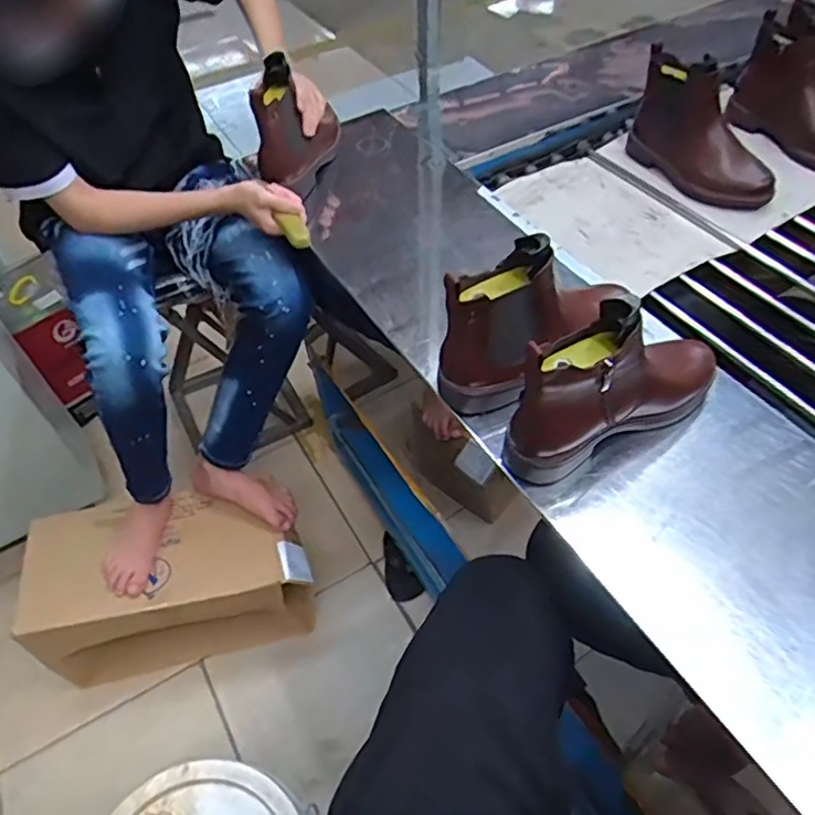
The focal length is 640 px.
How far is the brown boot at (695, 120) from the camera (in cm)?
102.9
